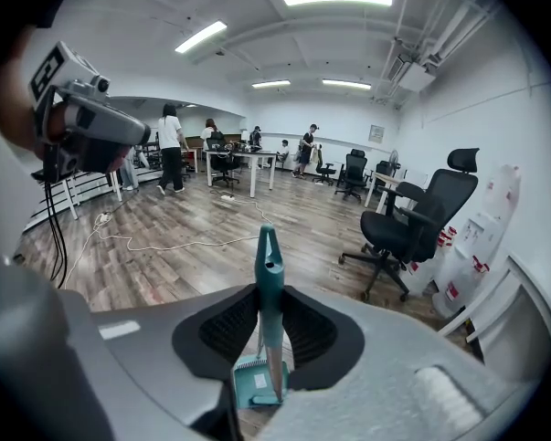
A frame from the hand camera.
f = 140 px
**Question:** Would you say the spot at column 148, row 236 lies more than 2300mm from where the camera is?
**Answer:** no

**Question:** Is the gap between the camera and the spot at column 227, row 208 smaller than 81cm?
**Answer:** no

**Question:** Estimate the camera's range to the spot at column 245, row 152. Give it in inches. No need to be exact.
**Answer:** 80

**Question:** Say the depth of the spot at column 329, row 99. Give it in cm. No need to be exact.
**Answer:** 354

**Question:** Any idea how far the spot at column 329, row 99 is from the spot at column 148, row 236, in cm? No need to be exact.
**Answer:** 577

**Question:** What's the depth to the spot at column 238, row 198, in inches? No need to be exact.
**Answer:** 87

